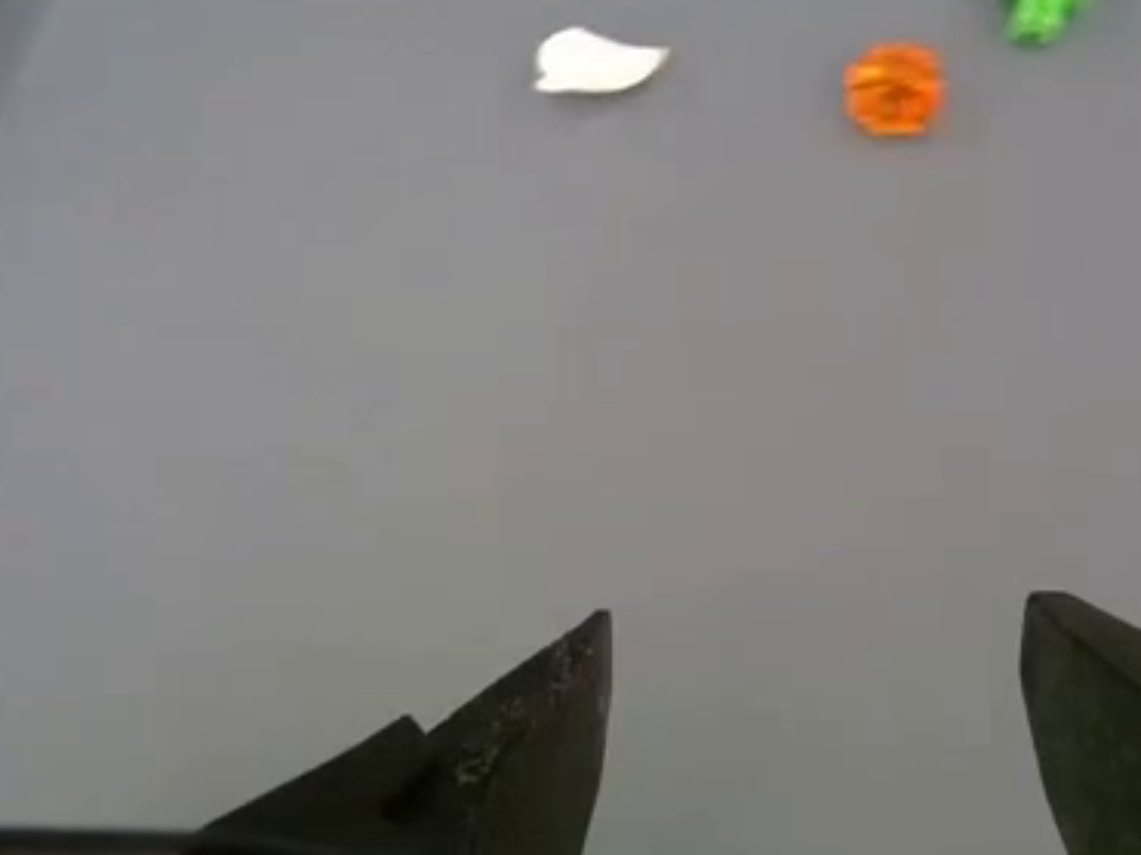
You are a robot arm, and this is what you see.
what is distance of the orange pumpkin to the camera
Use mm.

255

Looking at the orange pumpkin, how wide is it (mm)?

25

